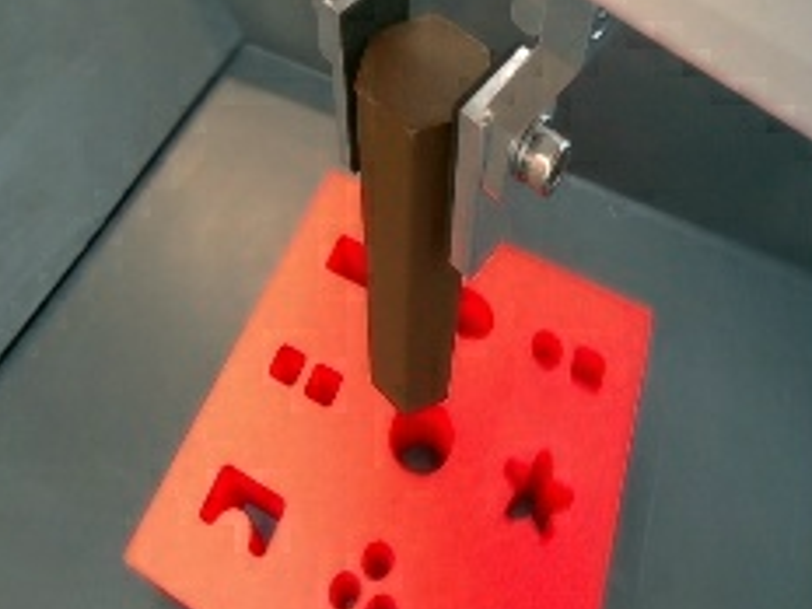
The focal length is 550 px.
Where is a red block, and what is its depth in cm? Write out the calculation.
Position in the image: (435, 575)
Edges: (217, 379), (602, 571)
Apparent size = sqrt((602 - 217)**2 + (571 - 379)**2) = 430 px
Real size ~ 22.6 cm
Depth = focal length * real size / apparent size = 550 * 22.6 / 430 = 28.9 cm
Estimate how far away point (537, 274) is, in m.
0.351
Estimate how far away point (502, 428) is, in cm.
30.8
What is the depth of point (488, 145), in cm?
11.1
